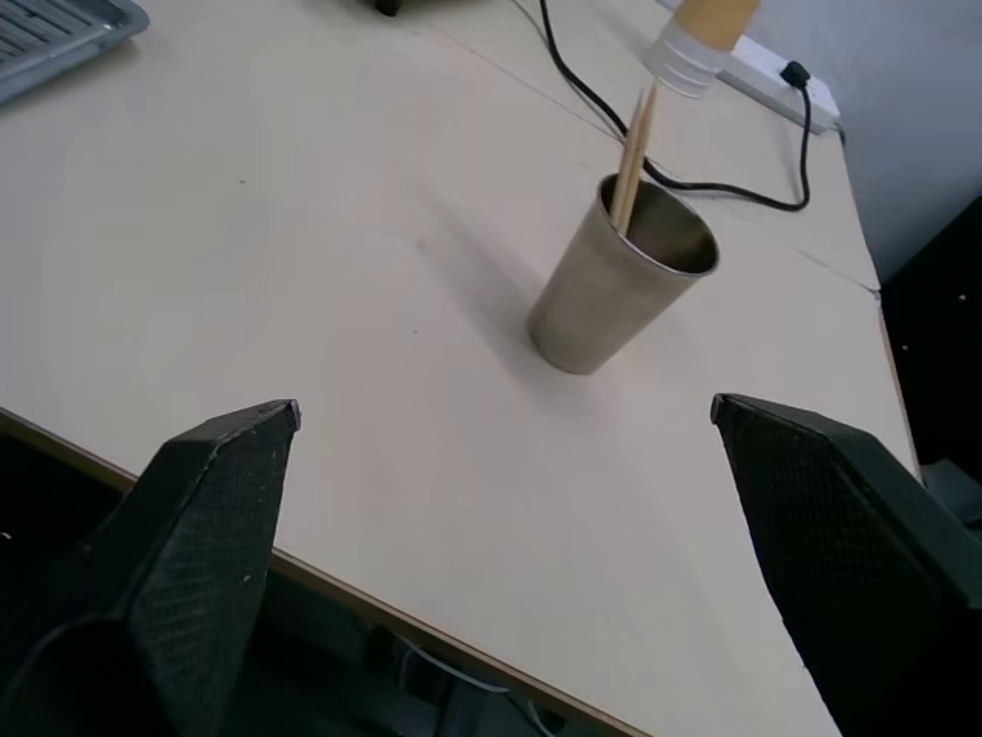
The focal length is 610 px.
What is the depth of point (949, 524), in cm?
6.1
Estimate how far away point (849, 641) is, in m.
0.067
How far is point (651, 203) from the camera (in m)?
0.268
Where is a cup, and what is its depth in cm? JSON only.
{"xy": [611, 283], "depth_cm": 25.3}
